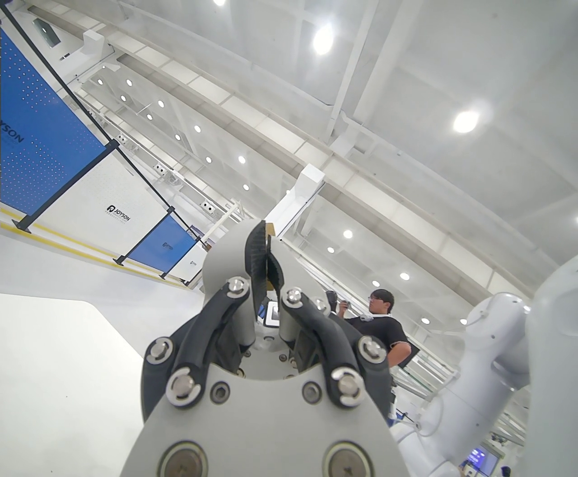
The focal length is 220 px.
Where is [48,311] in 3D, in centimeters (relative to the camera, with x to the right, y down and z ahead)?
(-46.5, 14.6, 41.2)

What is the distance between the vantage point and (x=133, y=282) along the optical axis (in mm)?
2933

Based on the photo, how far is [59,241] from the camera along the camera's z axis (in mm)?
2104

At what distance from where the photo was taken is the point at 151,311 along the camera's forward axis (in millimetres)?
2594

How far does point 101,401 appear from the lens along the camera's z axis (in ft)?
1.096

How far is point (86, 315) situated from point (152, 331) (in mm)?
2026

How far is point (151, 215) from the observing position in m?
3.089

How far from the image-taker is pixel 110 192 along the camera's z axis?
233.8 cm

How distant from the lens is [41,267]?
155.8 centimetres

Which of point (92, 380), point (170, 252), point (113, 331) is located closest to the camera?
point (92, 380)

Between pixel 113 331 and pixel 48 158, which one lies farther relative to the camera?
pixel 48 158

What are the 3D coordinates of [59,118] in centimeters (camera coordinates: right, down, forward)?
(-167.3, -96.2, 153.7)

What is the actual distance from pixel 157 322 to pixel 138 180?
1699 millimetres

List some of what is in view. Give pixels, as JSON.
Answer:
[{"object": "small brass-coloured key", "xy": [269, 225]}]

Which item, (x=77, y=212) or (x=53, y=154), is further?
(x=77, y=212)

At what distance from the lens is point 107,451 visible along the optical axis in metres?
0.267

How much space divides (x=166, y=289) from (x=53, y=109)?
3.035 meters

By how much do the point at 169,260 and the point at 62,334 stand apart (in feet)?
13.512
